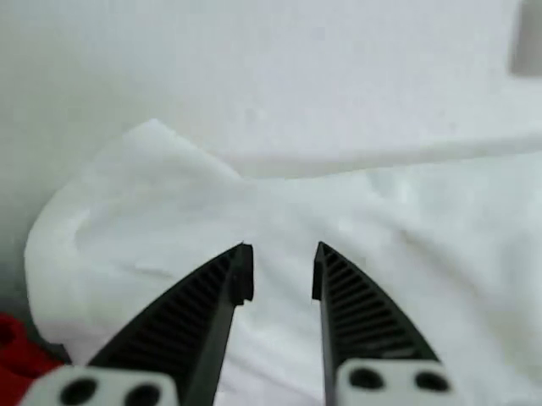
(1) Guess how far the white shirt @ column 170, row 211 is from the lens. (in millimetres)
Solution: 184 millimetres
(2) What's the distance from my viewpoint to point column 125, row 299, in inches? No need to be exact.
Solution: 8 inches
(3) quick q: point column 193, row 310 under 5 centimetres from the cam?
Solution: No
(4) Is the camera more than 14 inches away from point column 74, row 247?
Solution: No
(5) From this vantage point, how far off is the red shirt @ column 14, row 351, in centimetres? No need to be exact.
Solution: 16 centimetres
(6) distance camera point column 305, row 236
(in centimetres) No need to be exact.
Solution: 19 centimetres
